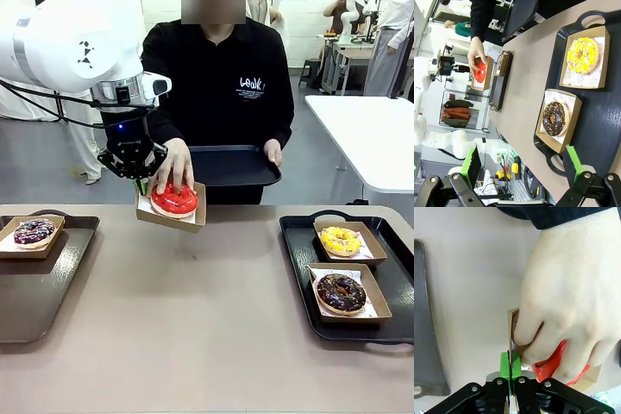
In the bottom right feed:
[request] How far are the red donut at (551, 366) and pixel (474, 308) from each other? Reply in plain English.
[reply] They're about 234mm apart.
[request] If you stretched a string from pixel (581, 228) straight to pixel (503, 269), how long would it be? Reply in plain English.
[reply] They're about 251mm apart.
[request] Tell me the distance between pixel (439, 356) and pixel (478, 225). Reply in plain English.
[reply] Straight line: 312mm.
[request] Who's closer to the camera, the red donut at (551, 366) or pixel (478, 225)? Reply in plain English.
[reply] The red donut at (551, 366), I think.
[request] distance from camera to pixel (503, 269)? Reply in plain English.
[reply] 336mm, roughly.
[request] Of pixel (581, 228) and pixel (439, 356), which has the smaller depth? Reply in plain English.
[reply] The closer one is pixel (581, 228).
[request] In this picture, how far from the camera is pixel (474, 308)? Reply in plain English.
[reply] 348mm.
